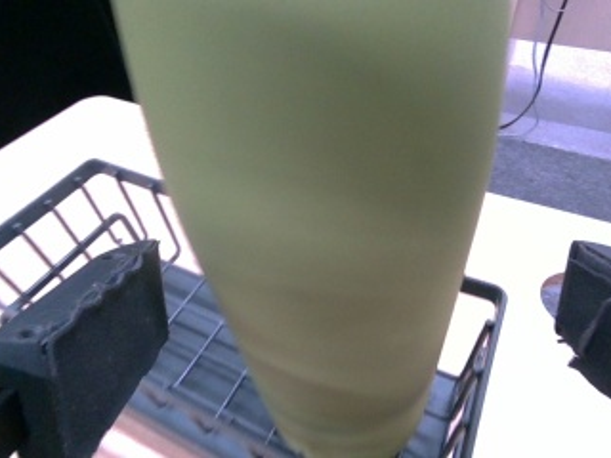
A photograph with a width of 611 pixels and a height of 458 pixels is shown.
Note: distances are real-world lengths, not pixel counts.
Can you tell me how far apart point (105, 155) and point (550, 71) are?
1.406 meters

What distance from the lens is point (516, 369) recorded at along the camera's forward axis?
238 mm

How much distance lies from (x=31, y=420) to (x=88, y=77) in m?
1.185

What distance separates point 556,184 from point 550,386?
1.264m

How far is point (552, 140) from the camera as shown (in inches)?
55.29

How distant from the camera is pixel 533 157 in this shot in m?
1.380

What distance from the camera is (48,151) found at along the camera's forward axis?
0.446 meters

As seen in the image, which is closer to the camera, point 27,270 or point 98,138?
point 27,270

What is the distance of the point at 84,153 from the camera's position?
0.437 meters

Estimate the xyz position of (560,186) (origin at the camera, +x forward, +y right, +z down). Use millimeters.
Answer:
(1275, 810, -137)

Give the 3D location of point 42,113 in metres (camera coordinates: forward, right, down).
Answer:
(0.997, -0.614, -0.271)

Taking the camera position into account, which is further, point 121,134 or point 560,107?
point 560,107

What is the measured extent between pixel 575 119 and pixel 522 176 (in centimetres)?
29.9

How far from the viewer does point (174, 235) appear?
12.86 inches

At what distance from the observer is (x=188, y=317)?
0.815 ft

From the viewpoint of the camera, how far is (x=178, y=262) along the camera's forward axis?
0.294 metres

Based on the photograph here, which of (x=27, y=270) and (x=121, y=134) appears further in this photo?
(x=121, y=134)
